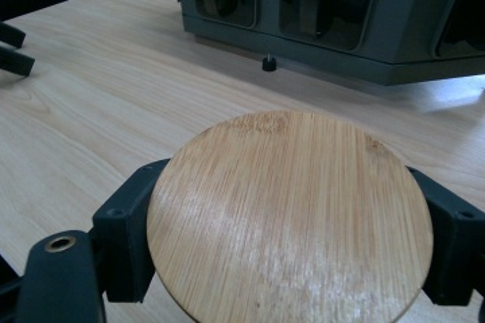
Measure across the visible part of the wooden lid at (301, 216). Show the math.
True span ≈ 6.7 cm
Opposite edges: (148, 218), (428, 215)
Span in the image = √((428 - 148)² + (218 - 215)²) = 280 px
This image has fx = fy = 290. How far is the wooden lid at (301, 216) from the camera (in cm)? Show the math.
Distance = focal length × true span / span in the image = 290 × 6.7 / 280 = 6.9 cm
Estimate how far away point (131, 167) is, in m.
0.23
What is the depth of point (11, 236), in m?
0.19
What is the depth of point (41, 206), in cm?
20.8
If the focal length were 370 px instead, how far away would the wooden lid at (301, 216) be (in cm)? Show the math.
Distance = focal length × true span / span in the image = 370 × 6.7 / 280 = 8.9 cm
